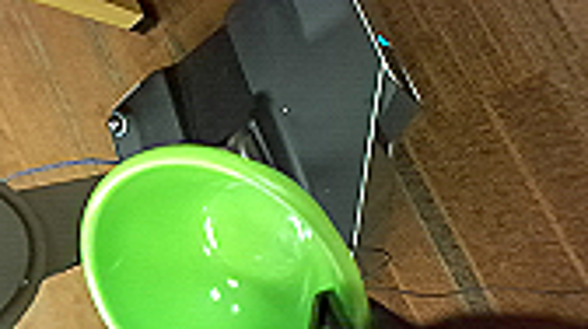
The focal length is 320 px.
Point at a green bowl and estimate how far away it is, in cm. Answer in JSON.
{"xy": [211, 246], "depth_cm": 17.3}
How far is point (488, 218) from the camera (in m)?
0.705
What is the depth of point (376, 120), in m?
0.478
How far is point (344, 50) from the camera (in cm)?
49.0
